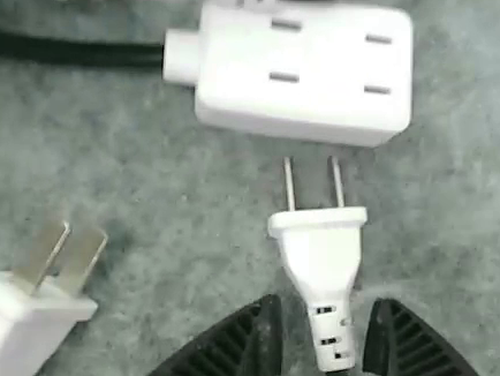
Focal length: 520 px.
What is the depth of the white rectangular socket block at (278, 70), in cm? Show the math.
Actual size ≈ 5.7 cm
Edge pixels: (164, 65), (411, 77)
Size in the image = √((411 - 164)² + (77 - 65)²) = 247 px
Depth = focal length × actual size / size in the image = 520 × 5.7 / 247 = 12.0 cm
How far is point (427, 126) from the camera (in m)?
0.147
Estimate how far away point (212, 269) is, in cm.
12.8
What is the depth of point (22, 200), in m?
0.114
